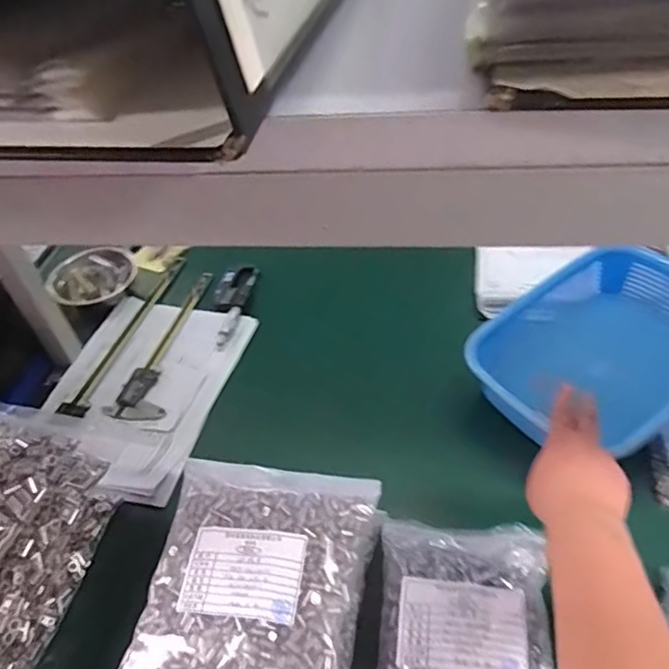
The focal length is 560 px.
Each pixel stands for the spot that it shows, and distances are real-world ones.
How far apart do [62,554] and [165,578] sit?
0.473 ft

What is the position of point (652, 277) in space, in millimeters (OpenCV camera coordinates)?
(404, -72, 715)

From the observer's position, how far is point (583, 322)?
2.411 ft

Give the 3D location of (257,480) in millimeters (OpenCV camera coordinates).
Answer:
(-73, 139, 538)

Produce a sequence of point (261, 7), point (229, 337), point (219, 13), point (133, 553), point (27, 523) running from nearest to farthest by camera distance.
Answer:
point (219, 13)
point (261, 7)
point (27, 523)
point (133, 553)
point (229, 337)

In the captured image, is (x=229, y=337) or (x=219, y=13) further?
(x=229, y=337)

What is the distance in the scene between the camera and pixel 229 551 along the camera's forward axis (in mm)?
479

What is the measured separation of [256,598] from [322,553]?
6.4 centimetres

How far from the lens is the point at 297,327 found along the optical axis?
804mm

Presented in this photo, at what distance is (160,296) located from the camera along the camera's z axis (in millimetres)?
873

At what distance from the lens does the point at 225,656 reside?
43.1 cm

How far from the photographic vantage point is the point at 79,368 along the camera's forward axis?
77.1 cm

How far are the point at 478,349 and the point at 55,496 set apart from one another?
46.5cm

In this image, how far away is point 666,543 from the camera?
1.841ft

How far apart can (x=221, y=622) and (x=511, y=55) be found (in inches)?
17.19

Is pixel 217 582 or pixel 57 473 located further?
pixel 57 473

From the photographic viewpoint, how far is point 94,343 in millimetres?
799

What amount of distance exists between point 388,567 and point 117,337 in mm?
519

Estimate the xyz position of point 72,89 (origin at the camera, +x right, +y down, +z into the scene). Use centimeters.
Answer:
(-8.0, -7.4, 17.1)

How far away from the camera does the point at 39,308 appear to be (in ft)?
2.317

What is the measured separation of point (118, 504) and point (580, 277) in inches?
24.38

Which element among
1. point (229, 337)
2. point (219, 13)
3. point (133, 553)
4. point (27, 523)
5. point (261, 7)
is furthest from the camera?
point (229, 337)
